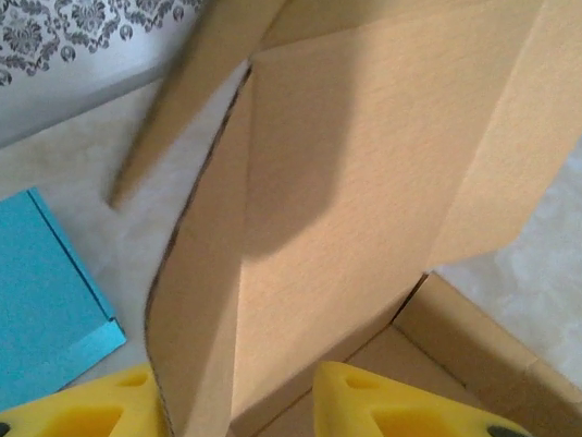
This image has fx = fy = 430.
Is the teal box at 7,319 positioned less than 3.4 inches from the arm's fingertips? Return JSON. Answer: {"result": false}
